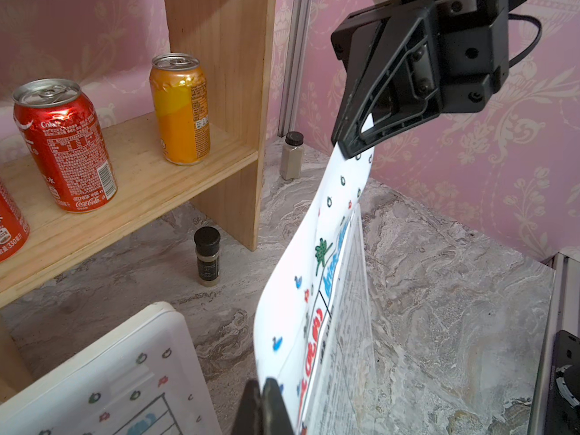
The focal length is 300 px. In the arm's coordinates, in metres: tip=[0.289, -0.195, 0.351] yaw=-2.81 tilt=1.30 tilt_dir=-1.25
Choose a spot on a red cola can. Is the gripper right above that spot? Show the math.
Red cola can: at (56, 122)
Going straight down, the gripper lands at: (262, 392)
Error right in the picture ≈ -0.177 m
Error up in the picture ≈ 0.209 m
Picture right, in the arm's axes = (cos(yaw), sin(yaw)) = (cos(-2.81), sin(-2.81)) = (-0.946, -0.326)
Picture up, in the arm's axes = (-sin(yaw), cos(yaw)) = (0.326, -0.946)
Move = error right × picture right + error up × picture up = -0.177 × (-0.946, -0.326) + 0.209 × (0.326, -0.946) = (0.236, -0.140) m
Target = tip + move = (0.289, -0.195) + (0.236, -0.140) = (0.525, -0.335) m
Length of the move = √(0.236² + (-0.140)²) = 0.274 m
Lined up (within 0.02 m)? 0.274 ≥ 0.02, so no
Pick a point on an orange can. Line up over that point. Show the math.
Orange can: at (178, 79)
Going straight down, the gripper lands at: (262, 392)
Error right in the picture ≈ -0.092 m
Error up in the picture ≈ 0.302 m
Picture right, in the arm's axes = (cos(yaw), sin(yaw)) = (cos(-2.81), sin(-2.81)) = (-0.946, -0.326)
Picture up, in the arm's axes = (-sin(yaw), cos(yaw)) = (0.326, -0.946)
Move = error right × picture right + error up × picture up = -0.092 × (-0.946, -0.326) + 0.302 × (0.326, -0.946) = (0.185, -0.256) m
Target = tip + move = (0.289, -0.195) + (0.185, -0.256) = (0.474, -0.451) m
Length of the move = √(0.185² + (-0.256)²) = 0.316 m
Lined up before moving (within 0.02 m)? 0.316 ≥ 0.02, so no
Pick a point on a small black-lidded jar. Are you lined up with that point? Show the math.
Small black-lidded jar: at (207, 236)
Going straight down, the gripper lands at: (262, 392)
Error right in the picture ≈ -0.072 m
Error up in the picture ≈ 0.299 m
Picture right, in the arm's axes = (cos(yaw), sin(yaw)) = (cos(-2.81), sin(-2.81)) = (-0.946, -0.326)
Picture up, in the arm's axes = (-sin(yaw), cos(yaw)) = (0.326, -0.946)
Move = error right × picture right + error up × picture up = -0.072 × (-0.946, -0.326) + 0.299 × (0.326, -0.946) = (0.166, -0.259) m
Target = tip + move = (0.289, -0.195) + (0.166, -0.259) = (0.455, -0.454) m
Length of the move = √(0.166² + (-0.259)²) = 0.308 m
Lined up (within 0.02 m)? 0.308 ≥ 0.02, so no
